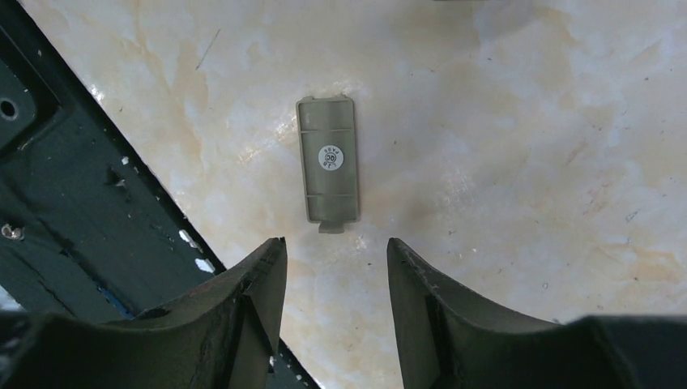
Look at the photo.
How far is the small grey-green cover plate @ column 325, row 115 from me, looking through this camera (centimetres)?
14.9
Planning a pinch grasp on the small grey-green cover plate @ column 325, row 115: how wide is it (centimetres)?
2.4
how long the small grey-green cover plate @ column 325, row 115 is (centimetres)?
6.1
